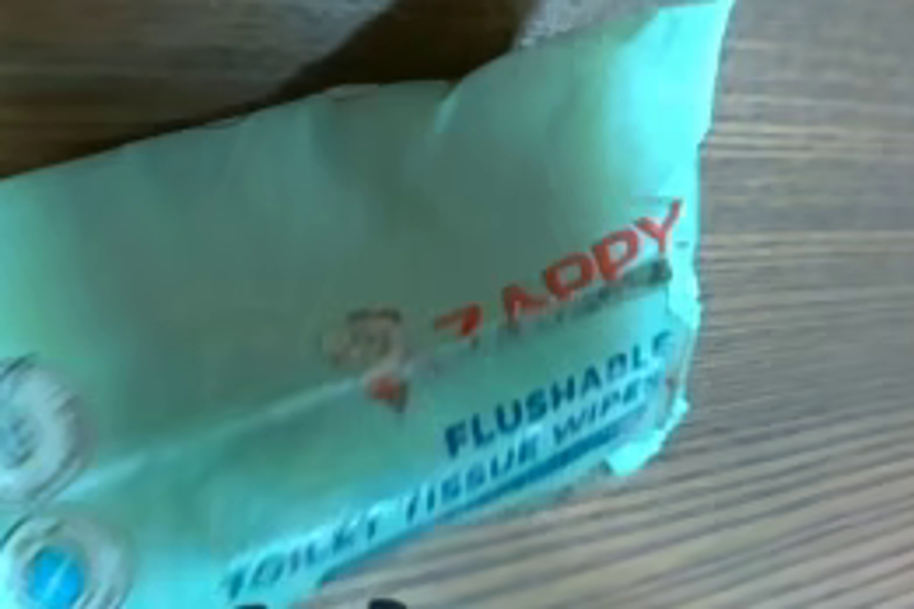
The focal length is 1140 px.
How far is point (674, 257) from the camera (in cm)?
14.0
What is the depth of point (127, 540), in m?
0.111
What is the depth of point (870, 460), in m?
0.264
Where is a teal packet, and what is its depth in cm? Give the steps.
Location: (271, 341)
Edge pixels: (167, 139), (321, 582)
Apparent span = √((321 - 167)² + (582 - 139)²) = 469 px
Real span ≈ 5.1 cm
Distance = focal length · real span / apparent span = 1140 · 5.1 / 469 = 12.4 cm
